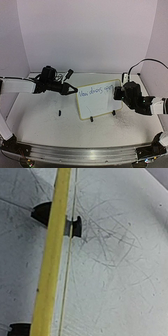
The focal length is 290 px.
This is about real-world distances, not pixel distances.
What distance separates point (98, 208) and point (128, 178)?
15.9 cm

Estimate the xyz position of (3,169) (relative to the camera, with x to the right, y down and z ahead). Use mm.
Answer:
(-111, -112, 371)

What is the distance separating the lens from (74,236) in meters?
0.400

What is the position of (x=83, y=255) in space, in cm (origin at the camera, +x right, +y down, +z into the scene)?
(-0.1, 0.5, 39.5)

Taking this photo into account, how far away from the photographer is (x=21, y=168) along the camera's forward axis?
15.56 inches

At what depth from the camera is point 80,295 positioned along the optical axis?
0.360 metres

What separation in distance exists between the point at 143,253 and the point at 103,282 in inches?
4.90

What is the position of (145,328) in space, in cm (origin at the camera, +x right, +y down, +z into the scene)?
(9.2, 11.3, 40.8)

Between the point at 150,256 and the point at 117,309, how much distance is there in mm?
146

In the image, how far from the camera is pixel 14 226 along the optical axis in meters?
0.342

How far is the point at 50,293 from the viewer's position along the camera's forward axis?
0.288 feet

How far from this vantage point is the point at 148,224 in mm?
544

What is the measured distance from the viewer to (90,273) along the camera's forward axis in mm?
389

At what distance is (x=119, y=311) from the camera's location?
392 millimetres

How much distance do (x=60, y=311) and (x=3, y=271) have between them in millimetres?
81

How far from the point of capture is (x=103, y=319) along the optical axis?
367 mm

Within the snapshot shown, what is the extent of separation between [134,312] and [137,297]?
26mm
